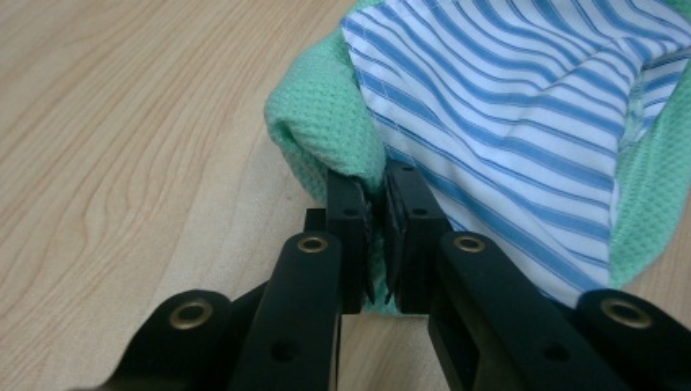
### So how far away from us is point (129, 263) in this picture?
121 mm

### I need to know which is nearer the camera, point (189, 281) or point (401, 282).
point (401, 282)

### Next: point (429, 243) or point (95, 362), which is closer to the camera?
point (429, 243)

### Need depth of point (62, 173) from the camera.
136 mm

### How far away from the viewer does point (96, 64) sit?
158 mm

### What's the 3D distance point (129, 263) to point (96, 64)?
98 mm

